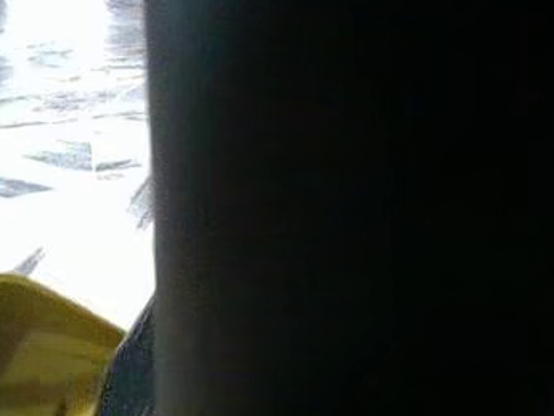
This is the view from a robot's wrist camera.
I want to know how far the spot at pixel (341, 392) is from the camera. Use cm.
7.2 centimetres
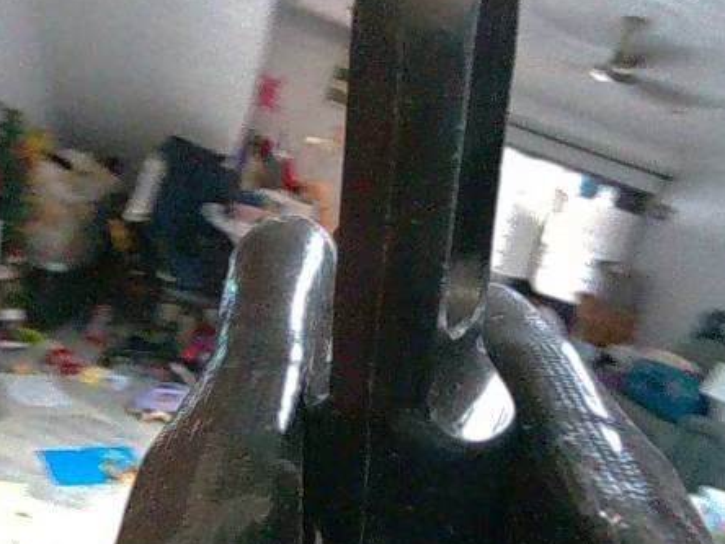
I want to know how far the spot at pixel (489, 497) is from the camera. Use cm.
6.2 centimetres
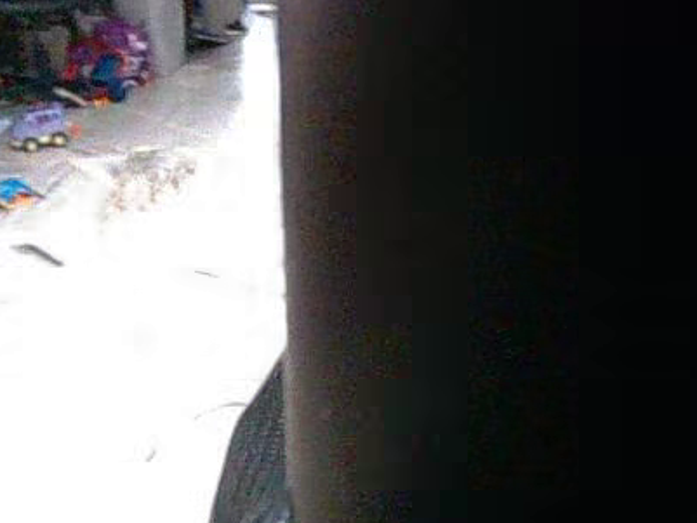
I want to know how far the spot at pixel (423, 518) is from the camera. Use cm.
7.4 centimetres
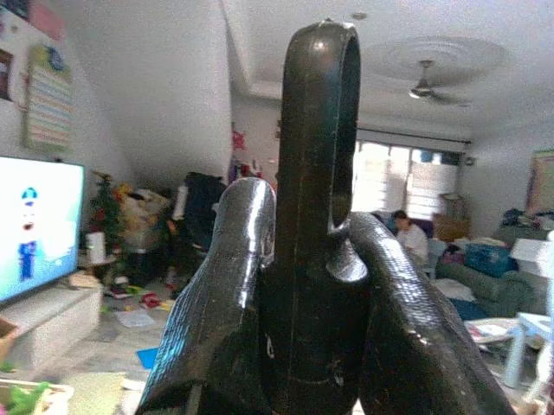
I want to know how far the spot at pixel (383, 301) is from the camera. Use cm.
6.1 centimetres
